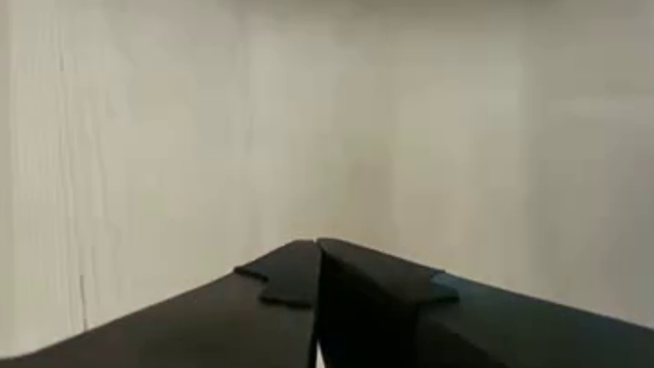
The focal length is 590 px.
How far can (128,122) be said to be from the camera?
0.208 m

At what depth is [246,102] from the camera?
0.682 feet

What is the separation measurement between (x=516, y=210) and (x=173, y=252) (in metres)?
0.119

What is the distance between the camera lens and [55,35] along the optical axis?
208 millimetres

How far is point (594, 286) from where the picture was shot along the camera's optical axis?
0.681 feet

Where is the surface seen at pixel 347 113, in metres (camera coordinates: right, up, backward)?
(0.006, 0.025, -0.208)

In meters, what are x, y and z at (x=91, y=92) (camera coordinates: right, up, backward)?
(-0.087, 0.034, -0.208)

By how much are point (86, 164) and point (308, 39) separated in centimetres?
9.3

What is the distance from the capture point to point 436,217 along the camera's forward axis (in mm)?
208

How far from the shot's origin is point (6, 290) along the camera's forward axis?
0.207 metres

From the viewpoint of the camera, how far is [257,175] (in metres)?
0.208

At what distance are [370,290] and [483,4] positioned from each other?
16.0 centimetres

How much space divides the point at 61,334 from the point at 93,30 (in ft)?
0.369

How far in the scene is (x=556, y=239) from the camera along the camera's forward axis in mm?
208

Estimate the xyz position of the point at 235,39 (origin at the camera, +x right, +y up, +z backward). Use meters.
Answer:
(-0.033, 0.052, -0.208)

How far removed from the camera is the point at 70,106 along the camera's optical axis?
8.18 inches

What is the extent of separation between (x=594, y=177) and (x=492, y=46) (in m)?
0.056

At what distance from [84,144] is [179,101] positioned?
0.039 meters
